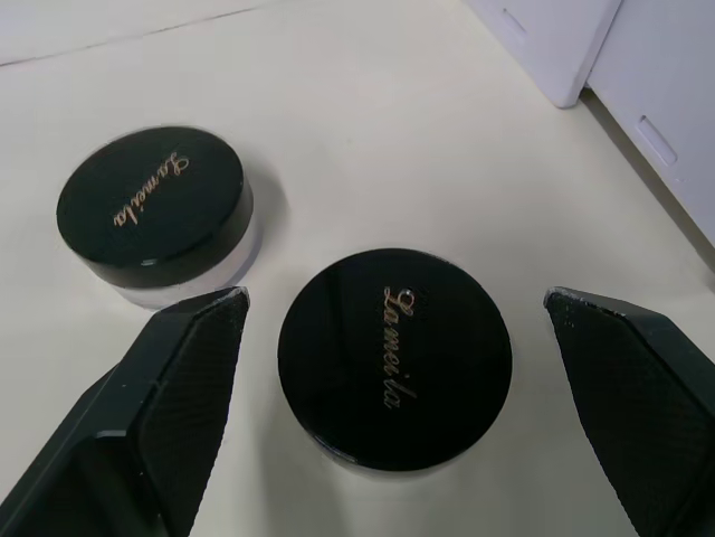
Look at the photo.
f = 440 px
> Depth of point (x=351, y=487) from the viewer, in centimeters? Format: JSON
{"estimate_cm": 10.3}
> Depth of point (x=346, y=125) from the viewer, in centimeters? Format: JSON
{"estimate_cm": 17.5}
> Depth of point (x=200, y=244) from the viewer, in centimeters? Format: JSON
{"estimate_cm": 11.4}
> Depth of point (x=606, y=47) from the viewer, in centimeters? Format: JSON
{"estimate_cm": 14.7}
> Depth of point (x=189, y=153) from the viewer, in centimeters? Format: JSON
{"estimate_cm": 12.8}
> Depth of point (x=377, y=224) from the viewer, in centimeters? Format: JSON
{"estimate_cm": 14.8}
